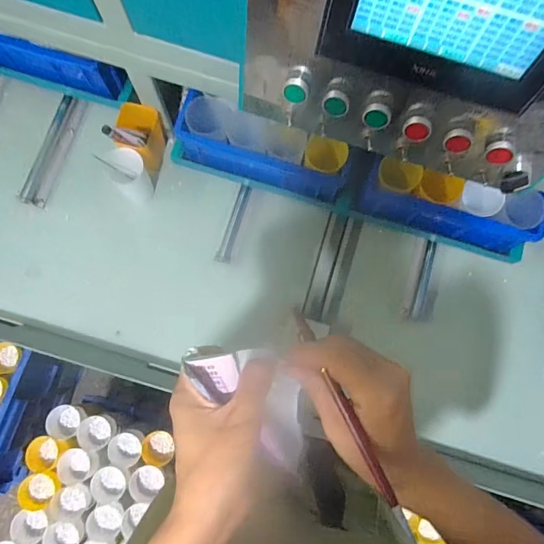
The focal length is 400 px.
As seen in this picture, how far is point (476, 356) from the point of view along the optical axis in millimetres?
715

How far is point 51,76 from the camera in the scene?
0.663 m

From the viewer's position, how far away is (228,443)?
0.848ft

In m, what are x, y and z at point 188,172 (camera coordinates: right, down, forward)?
(-0.153, -0.183, 0.740)

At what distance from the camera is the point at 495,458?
67.3cm

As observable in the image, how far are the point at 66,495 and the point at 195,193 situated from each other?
60.5 cm

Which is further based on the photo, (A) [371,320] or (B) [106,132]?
(A) [371,320]

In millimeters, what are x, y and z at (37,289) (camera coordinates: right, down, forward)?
(-415, 32, 710)

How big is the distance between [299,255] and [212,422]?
0.486 m

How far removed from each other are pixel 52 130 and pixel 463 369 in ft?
2.795

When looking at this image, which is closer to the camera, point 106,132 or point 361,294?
point 106,132

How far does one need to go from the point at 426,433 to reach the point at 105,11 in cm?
77.1

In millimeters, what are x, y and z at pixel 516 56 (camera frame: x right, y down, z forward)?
(201, -177, 331)

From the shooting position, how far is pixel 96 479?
0.751 meters

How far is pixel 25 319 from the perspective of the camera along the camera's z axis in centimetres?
69.7

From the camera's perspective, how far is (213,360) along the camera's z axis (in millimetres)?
286

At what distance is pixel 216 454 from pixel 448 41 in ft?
1.204

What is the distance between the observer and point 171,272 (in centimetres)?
72.7

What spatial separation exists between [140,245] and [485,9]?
0.607 metres

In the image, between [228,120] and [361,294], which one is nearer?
[228,120]

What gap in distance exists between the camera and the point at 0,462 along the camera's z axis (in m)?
0.813
